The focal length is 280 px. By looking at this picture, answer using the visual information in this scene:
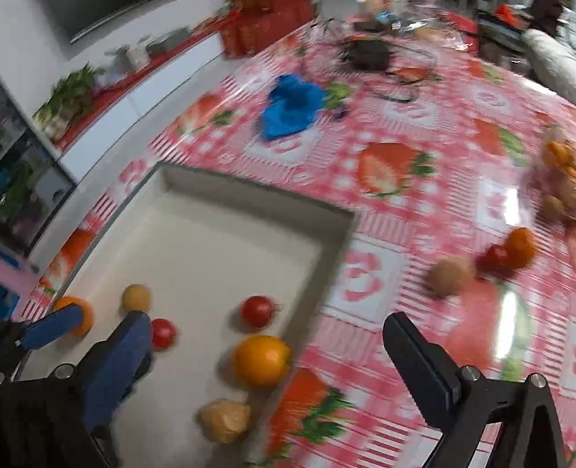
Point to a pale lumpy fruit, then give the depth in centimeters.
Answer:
(226, 420), 13.3 centimeters

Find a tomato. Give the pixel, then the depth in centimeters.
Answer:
(497,259), 17.4 centimeters

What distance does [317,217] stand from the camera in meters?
0.21

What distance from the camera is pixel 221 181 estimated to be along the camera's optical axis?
237 millimetres

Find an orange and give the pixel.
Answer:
(522, 245)

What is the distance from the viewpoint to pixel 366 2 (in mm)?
725

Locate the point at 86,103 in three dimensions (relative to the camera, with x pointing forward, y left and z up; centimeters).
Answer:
(112.4, 110.8, 73.8)

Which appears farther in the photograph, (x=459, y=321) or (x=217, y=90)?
(x=217, y=90)

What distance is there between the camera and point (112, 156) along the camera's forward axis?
51.14 inches

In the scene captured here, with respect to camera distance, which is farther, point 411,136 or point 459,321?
point 411,136

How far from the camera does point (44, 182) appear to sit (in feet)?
3.25

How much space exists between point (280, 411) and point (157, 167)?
250mm

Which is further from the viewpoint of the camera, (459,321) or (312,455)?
(459,321)

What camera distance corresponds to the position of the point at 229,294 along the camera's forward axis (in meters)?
0.20

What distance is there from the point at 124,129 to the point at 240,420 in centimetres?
167.1

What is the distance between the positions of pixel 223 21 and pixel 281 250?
234.2 cm

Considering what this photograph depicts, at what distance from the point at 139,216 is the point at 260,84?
0.27m

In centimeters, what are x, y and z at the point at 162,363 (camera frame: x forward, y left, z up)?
(17.7, 9.3, -9.8)

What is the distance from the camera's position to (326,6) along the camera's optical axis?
2641 mm

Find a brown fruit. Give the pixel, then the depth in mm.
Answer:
(450,276), 172 mm

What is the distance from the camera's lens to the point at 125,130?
1339mm
